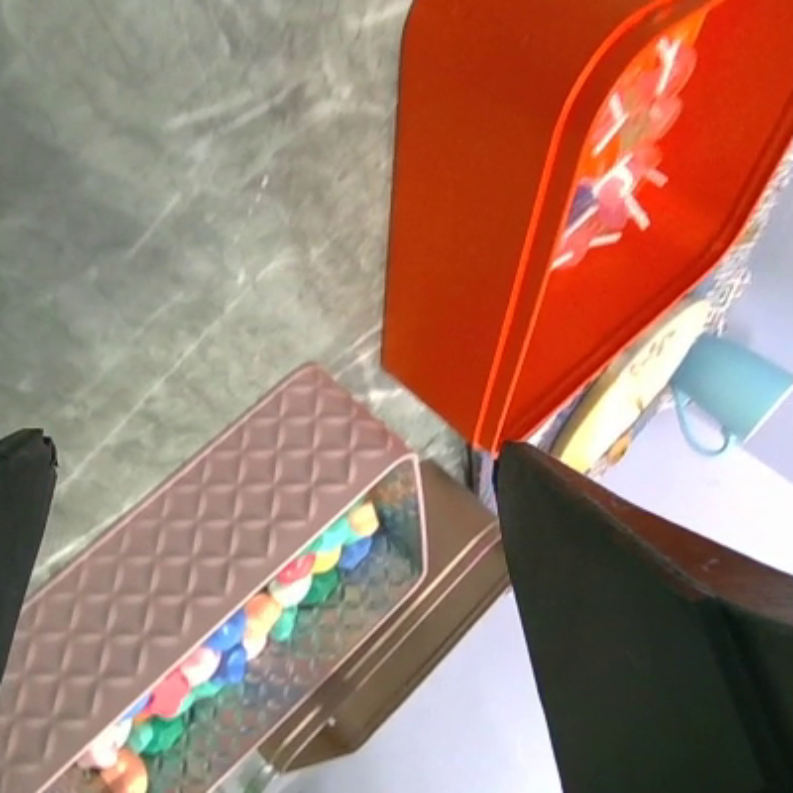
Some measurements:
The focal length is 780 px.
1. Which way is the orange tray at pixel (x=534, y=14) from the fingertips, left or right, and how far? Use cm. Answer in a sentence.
The arm's lateral step to align the jaws with the orange tray is 5.9 cm to the right.
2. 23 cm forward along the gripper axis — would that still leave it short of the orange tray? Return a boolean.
false
